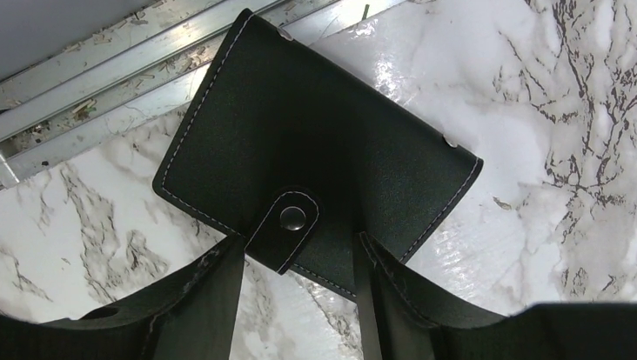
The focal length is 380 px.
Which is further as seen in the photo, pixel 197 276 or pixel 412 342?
pixel 197 276

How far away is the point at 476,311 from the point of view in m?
0.074

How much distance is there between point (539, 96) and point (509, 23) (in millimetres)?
30

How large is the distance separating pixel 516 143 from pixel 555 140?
0.015 m

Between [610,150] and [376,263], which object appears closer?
[376,263]

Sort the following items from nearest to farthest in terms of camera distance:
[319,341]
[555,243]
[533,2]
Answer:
[533,2] → [555,243] → [319,341]

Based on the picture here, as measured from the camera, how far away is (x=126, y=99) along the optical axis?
17.6cm

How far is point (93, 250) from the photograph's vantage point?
0.572 ft

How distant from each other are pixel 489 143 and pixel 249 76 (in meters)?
0.097

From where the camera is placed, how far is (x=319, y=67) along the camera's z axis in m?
0.135

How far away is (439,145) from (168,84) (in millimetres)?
122

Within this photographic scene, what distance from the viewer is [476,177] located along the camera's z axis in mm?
144

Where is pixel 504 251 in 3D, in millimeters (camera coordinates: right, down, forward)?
(82, 32, 164)

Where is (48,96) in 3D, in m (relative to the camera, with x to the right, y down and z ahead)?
(-0.128, -0.039, 0.178)

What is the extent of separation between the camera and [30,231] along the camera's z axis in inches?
6.84

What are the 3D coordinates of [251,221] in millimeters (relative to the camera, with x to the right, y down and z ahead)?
(-27, 17, 151)

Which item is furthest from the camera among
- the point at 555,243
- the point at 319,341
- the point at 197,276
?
the point at 319,341

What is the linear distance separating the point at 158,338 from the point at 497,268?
0.150 metres

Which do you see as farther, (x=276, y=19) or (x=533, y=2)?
(x=276, y=19)

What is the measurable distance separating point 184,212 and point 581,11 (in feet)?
0.572

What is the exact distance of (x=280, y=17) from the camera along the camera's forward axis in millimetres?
163

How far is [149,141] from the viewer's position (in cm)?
15.9

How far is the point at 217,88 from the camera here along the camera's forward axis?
0.442 feet
